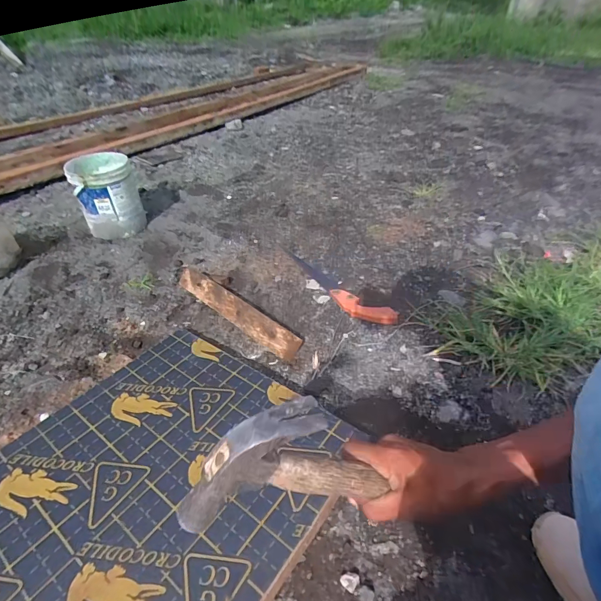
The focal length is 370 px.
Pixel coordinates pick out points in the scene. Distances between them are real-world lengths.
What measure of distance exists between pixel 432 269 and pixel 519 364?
1.239 feet

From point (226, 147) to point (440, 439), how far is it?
173.0cm

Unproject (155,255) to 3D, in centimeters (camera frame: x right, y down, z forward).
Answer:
(-42.4, -13.1, 108.3)

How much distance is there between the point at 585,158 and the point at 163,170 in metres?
1.985

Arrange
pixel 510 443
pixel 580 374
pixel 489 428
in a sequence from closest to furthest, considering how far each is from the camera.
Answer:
pixel 510 443, pixel 489 428, pixel 580 374

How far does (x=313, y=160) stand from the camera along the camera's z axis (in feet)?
5.835

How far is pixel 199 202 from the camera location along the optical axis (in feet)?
4.452

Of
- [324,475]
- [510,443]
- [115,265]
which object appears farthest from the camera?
[115,265]

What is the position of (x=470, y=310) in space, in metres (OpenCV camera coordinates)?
(0.390, 0.024, 0.852)

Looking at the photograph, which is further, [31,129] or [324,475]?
[31,129]

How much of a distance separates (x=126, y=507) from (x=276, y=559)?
8.32 inches

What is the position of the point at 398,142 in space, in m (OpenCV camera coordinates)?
(0.546, -0.873, 2.056)

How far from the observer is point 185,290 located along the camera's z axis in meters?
0.932

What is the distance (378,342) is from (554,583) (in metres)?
0.447

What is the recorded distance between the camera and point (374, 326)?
82.6cm

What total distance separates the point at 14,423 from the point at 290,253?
2.376 ft

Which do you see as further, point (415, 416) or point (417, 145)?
point (417, 145)

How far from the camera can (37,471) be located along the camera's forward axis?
54.0 centimetres

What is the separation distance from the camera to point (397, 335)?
2.638 ft

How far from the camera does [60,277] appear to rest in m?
1.006

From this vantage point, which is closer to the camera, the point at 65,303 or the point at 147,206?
the point at 65,303

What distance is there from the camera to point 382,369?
736 millimetres

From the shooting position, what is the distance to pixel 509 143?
2.000 m
